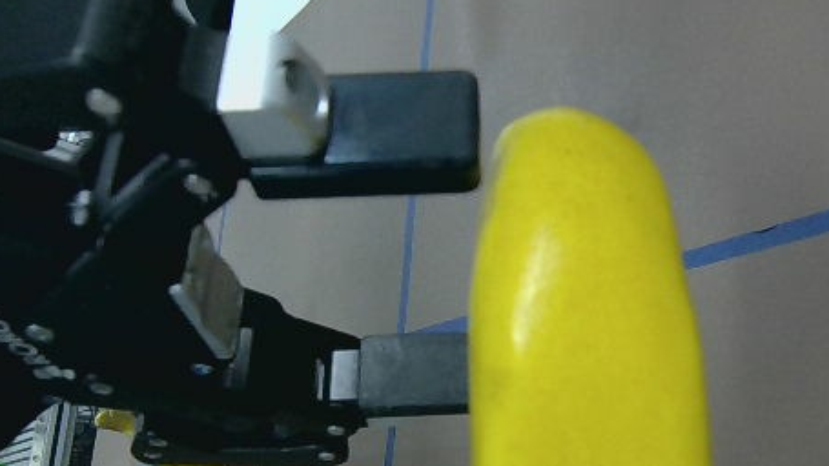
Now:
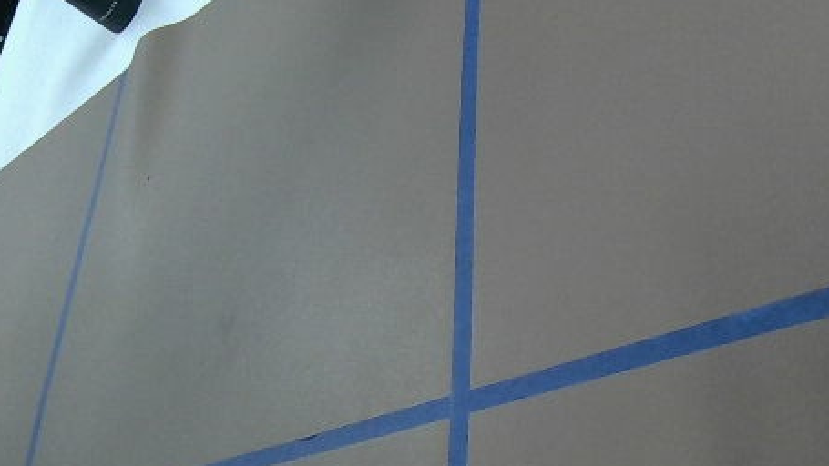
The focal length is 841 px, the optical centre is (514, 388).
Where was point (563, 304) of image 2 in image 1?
out of view
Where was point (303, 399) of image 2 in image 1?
[750, 190]
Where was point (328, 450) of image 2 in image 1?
[794, 240]
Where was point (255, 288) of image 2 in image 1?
[664, 79]
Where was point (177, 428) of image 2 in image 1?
hidden
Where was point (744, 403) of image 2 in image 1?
out of view
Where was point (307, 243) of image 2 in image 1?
[728, 21]
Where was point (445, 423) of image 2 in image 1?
out of view
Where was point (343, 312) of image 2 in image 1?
[794, 91]
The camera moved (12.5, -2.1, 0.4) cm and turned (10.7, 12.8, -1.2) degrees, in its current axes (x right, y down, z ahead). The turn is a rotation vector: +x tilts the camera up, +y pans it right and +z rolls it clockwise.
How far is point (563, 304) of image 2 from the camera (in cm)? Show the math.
Same point in image 1: out of view, so can't triangulate
Depth ≈ 33.1 cm
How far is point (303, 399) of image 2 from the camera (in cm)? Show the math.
Same point in image 1: (750, 190)
Lens distortion: small
Without the rotation = (750, 190) rotated by (-10.7, -12.8, 1.2) degrees = (555, 358)
Disparity in x = 555 − 303 = 252 px
Pixels from centre = 555 − 514 = 41 px
Depth = (focal length × move right − pixels from centre × move ahead) / disparity = (841 × 12.5 − 41 × 0.4) / 252 = (10512.5 − 16.4) / 252 = 10496.1 / 252 = 41.7 cm
